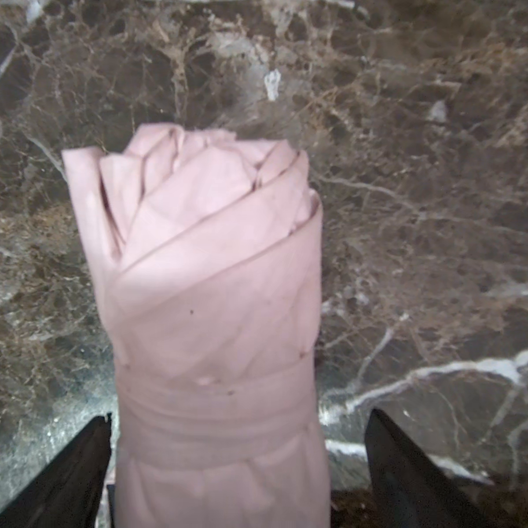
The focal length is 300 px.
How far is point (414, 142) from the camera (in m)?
0.121
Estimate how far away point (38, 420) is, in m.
0.132
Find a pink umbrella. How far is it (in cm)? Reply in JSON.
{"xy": [197, 210], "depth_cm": 6.7}
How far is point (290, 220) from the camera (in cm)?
7.6
